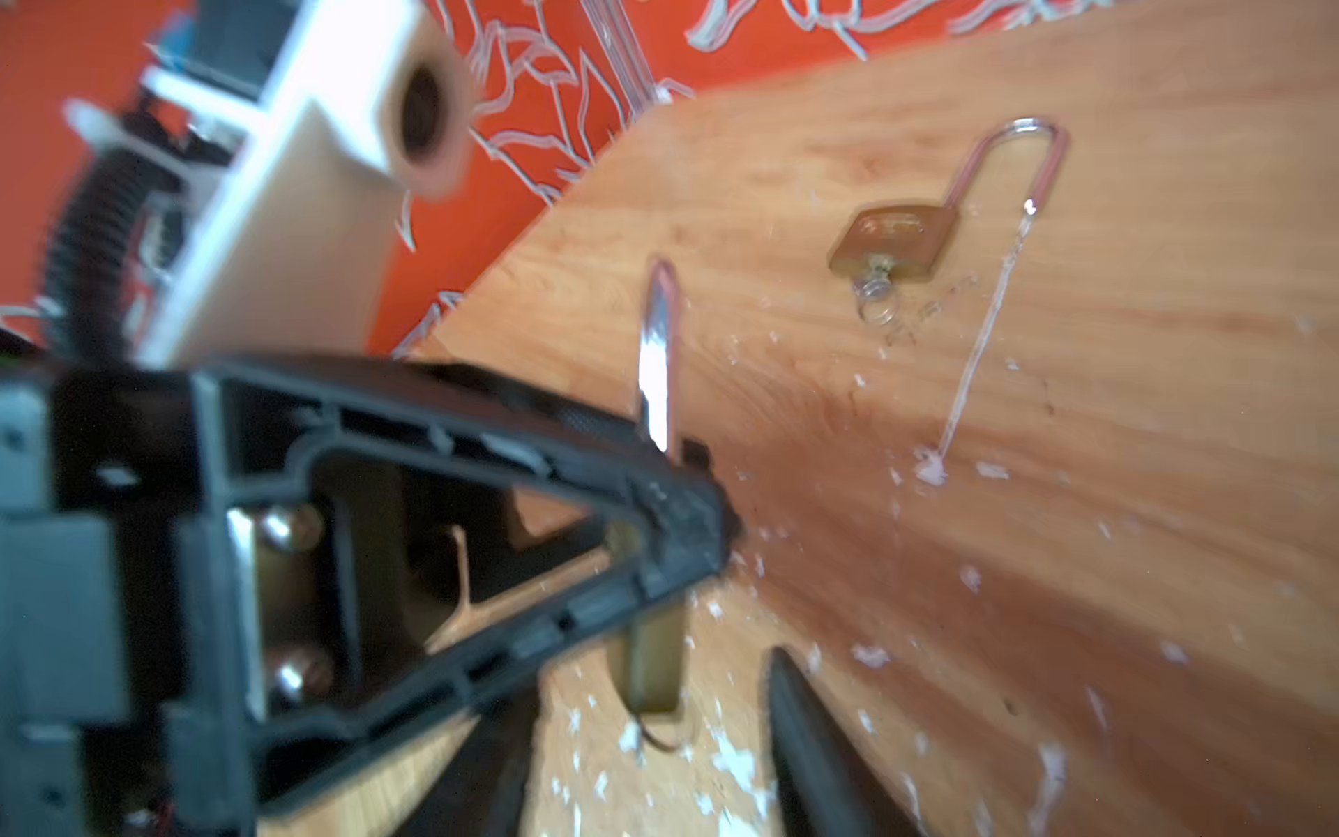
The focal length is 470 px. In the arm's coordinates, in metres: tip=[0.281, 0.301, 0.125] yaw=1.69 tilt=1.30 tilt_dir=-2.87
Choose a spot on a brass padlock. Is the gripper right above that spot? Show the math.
Brass padlock: at (895, 239)
Where the gripper would land: (648, 671)
Error right in the picture ≈ 0.114 m
Error up in the picture ≈ 0.220 m
Picture right, in the arm's axes = (cos(yaw), sin(yaw)) = (cos(1.69), sin(1.69)) = (-0.119, 0.993)
Picture up, in the arm's axes = (-sin(yaw), cos(yaw)) = (-0.993, -0.119)
Move = error right × picture right + error up × picture up = 0.114 × (-0.119, 0.993) + 0.220 × (-0.993, -0.119) = (-0.232, 0.087) m
Goal = tip + move = (0.281, 0.301) + (-0.232, 0.087) = (0.049, 0.388) m
Distance to move = √((-0.232)² + 0.087²) = 0.248 m
Lined up (within 0.02 m)? 0.248 ≥ 0.02, so no
